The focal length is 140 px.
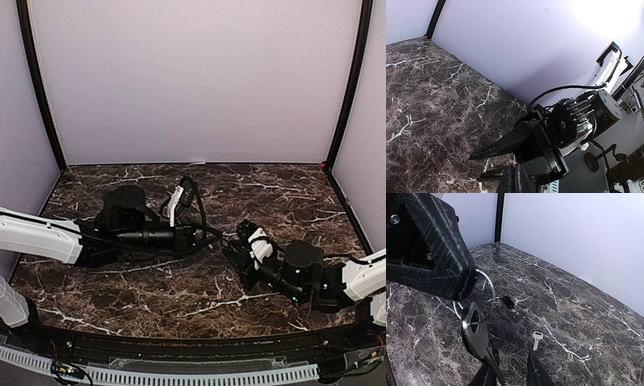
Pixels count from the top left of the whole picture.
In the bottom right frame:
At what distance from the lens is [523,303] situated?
0.389m

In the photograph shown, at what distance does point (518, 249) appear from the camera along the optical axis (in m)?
0.749

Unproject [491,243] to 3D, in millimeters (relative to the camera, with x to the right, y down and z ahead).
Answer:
(-121, -276, 794)

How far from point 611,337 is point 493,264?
512 millimetres

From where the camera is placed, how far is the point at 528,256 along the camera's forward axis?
2.221ft

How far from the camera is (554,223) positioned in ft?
1.928

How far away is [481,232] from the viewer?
0.788 meters

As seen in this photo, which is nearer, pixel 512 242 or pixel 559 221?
pixel 559 221

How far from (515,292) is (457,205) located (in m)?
0.556

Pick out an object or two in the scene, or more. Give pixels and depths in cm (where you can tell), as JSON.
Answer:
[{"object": "thin metal keyring", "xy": [487, 291]}, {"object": "loose silver key", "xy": [536, 338], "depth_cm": 29.2}, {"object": "small black fob", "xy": [507, 302], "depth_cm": 38.3}]

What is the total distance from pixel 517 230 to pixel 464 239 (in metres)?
0.311

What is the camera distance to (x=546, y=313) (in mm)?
365

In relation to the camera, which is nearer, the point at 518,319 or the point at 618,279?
the point at 518,319

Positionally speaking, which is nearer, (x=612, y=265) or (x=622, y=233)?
(x=622, y=233)

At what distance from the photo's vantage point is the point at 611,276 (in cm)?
47.9

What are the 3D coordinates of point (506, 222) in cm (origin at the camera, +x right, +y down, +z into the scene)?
(-3.0, -41.9, 79.2)

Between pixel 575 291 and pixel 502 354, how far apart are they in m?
0.351

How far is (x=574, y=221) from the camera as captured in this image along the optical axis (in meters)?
0.514
